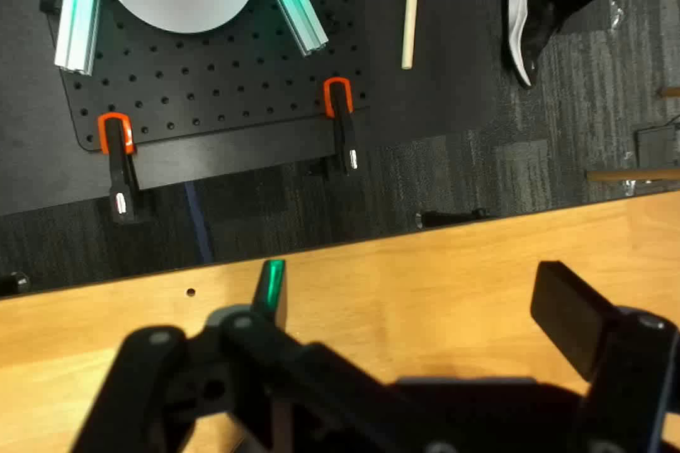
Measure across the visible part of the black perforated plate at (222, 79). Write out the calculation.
Physical size ≈ 30.7 cm
Opposite edges: (63, 81), (363, 35)
Size in pixels = √((363 − 63)² + (81 − 35)²) = 304 px
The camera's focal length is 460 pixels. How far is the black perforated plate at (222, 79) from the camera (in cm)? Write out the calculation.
Distance = focal length × physical size ÷ size in pixels = 460 × 30.7 ÷ 304 = 46.5 cm
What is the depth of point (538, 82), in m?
1.57
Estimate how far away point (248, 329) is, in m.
0.11
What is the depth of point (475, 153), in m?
1.54
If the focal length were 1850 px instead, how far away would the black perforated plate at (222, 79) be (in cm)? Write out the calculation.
Distance = focal length × physical size ÷ size in pixels = 1850 × 30.7 ÷ 304 = 186.8 cm
